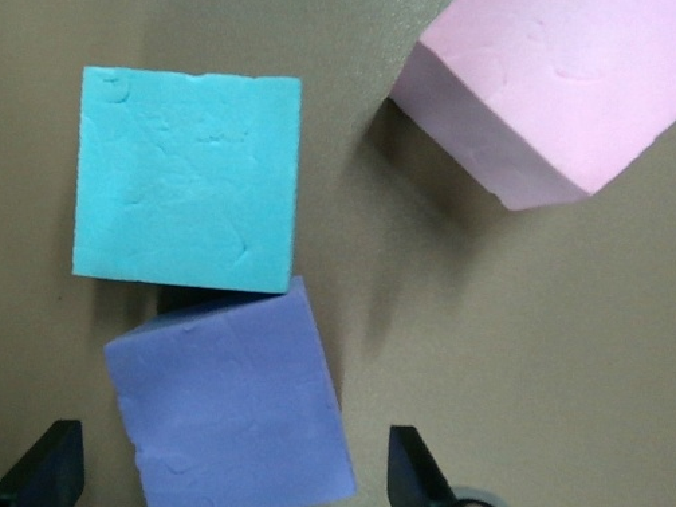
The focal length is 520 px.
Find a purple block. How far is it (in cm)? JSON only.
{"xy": [232, 417], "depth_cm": 14.6}
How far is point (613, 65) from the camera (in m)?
0.135
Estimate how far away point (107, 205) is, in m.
0.146
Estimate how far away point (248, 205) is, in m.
0.143
